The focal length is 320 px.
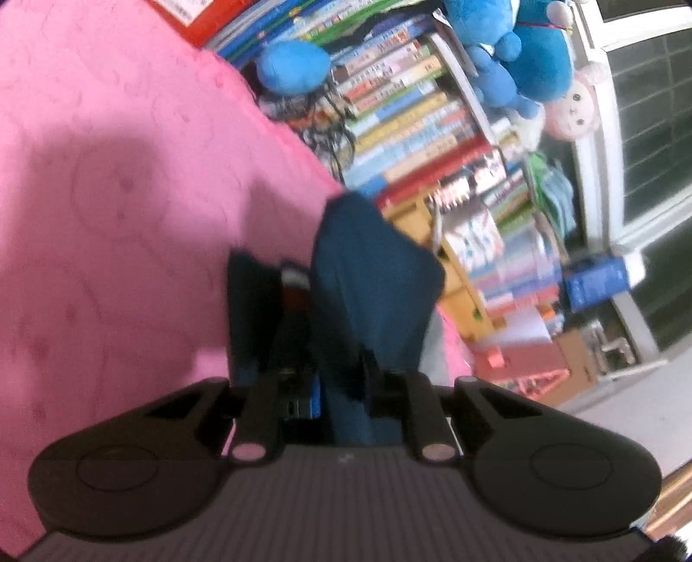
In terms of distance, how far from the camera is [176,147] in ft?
0.598

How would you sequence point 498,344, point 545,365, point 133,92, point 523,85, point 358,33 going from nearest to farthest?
point 133,92 → point 358,33 → point 523,85 → point 545,365 → point 498,344

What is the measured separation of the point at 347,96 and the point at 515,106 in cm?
25.9

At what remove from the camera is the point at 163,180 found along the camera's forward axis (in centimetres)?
16.3

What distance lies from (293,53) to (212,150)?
0.483ft

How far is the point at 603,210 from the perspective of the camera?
0.700 metres

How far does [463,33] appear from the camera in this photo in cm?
31.2

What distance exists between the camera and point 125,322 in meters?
0.113

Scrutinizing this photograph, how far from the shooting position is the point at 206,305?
15.9cm

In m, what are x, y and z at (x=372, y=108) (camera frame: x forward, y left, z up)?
(0.400, -0.037, 0.235)

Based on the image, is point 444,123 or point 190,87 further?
point 444,123

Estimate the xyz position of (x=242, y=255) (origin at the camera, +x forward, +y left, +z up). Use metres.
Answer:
(0.191, 0.062, 0.015)

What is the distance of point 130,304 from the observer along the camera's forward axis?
119 mm

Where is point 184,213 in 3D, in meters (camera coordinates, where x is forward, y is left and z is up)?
(0.170, 0.094, 0.039)

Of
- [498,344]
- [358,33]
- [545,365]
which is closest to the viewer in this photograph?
[358,33]

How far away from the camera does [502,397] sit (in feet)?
0.256

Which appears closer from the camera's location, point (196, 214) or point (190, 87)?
point (196, 214)

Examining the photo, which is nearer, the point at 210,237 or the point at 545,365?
the point at 210,237

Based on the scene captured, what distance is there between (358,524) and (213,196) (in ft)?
0.675

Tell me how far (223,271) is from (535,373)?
2.281 feet

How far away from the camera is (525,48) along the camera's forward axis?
1.040ft

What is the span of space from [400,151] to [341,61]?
0.546ft

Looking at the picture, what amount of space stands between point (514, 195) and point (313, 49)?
0.467 metres
